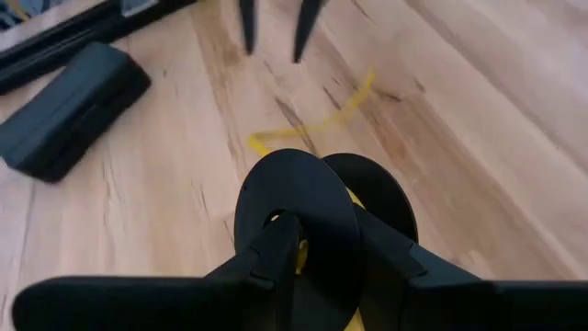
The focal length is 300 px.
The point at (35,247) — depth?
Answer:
27.5 cm
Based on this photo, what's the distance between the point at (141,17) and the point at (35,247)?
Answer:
29.9 cm
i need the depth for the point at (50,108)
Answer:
30.3 cm
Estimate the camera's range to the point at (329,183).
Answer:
9.0 cm
